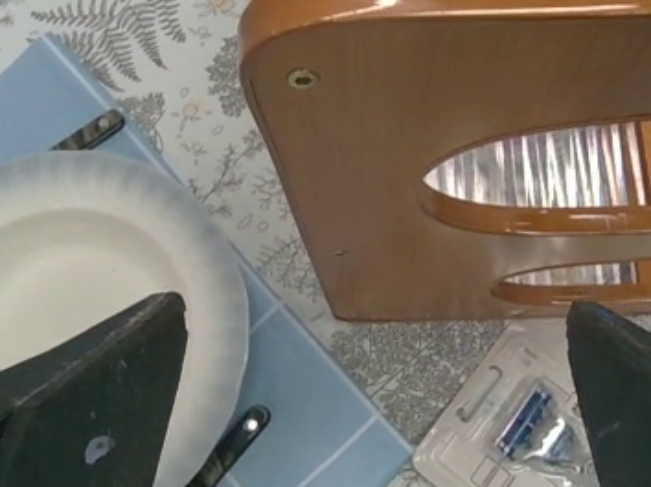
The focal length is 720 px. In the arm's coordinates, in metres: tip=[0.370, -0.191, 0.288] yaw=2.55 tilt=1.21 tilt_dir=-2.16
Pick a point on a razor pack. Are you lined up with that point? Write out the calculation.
Razor pack: pixel (543, 460)
Spot straight below the gripper: (375, 415)
Offset right in the image: about 0.091 m
Offset up in the image: about -0.022 m
Image right, in the arm's axes = (cos(yaw), sin(yaw)) = (cos(2.55), sin(2.55)) = (-0.830, 0.558)
Image up, in the arm's axes = (-sin(yaw), cos(yaw)) = (-0.558, -0.830)
Move = offset right * image right + offset up * image up = 0.091 * (-0.830, 0.558) + (-0.022) * (-0.558, -0.830) = (-0.063, 0.069) m
Goal = tip + move = (0.370, -0.191) + (-0.063, 0.069) = (0.307, -0.122) m
Length of the move = sqrt((-0.063)^2 + 0.069^2) = 0.093 m
Lined up (within 0.02 m)? 0.093 >= 0.02, so no
